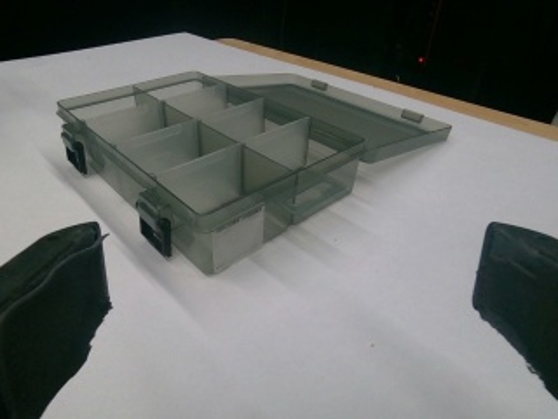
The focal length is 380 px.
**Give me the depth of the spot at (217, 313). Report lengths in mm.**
About 182 mm

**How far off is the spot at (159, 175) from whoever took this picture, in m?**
About 0.202 m

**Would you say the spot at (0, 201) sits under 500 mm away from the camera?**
Yes

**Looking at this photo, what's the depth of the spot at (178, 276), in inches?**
About 7.9 in

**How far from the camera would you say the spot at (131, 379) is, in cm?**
About 15.1 cm

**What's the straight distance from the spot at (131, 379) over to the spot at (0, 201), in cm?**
About 17.2 cm

